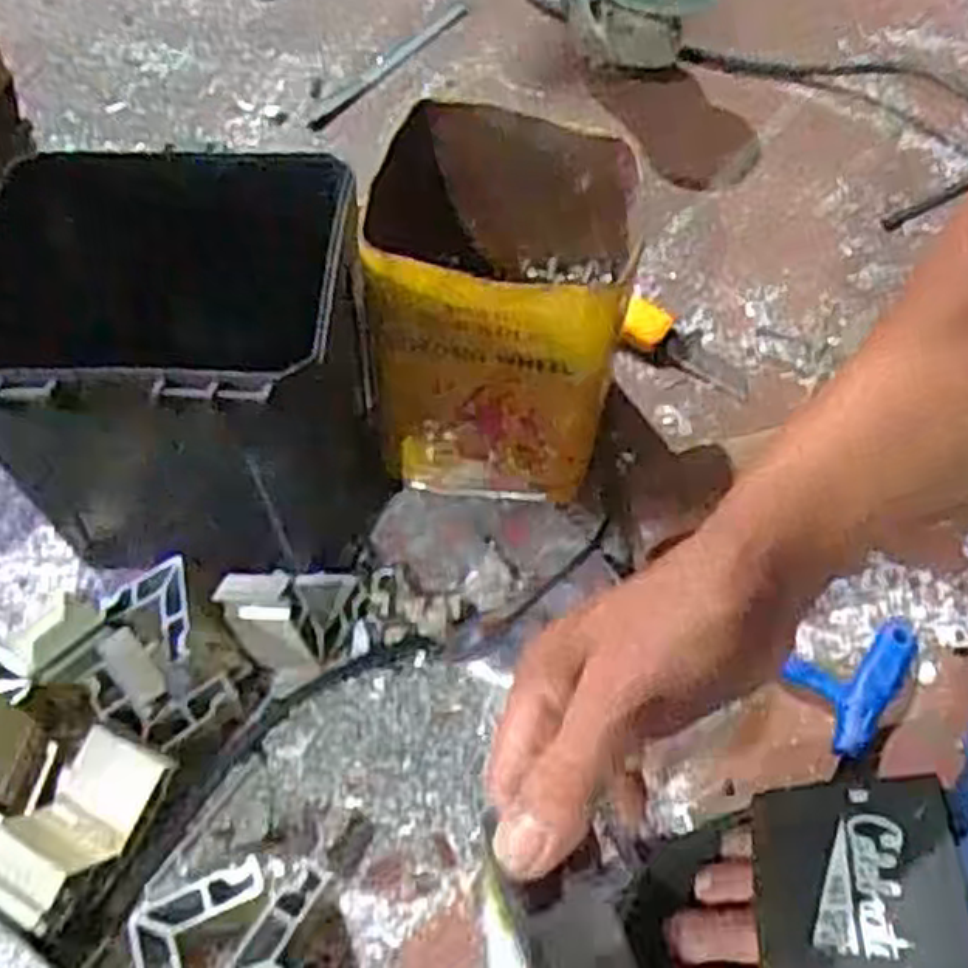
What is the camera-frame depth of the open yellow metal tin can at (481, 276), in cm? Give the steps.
Opposite edges: (496, 105), (496, 497)
True size across the view ≈ 19.9 cm
Apparent size = 497 - 105 = 392 px
Focal length ≈ 1090 px
Distance = focal length · true size / apparent size = 1090 · 19.9 / 392 = 55.3 cm
